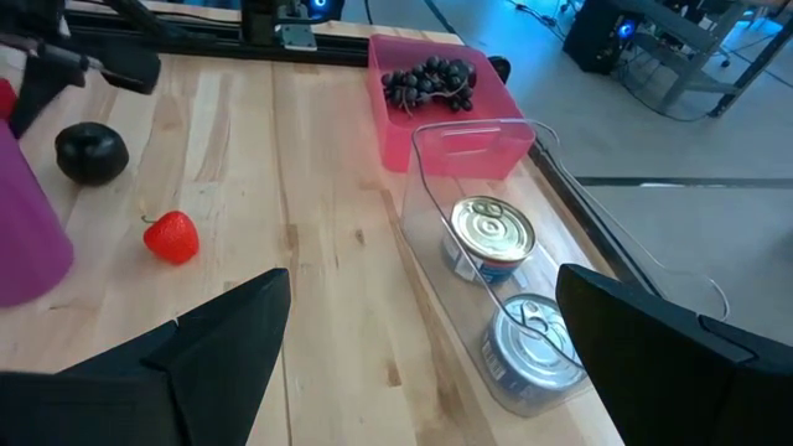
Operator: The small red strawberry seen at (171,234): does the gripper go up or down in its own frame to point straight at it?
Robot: down
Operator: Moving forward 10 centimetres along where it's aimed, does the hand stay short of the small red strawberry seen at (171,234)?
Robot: yes
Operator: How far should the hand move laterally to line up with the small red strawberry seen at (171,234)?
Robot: 19.5 centimetres to the left
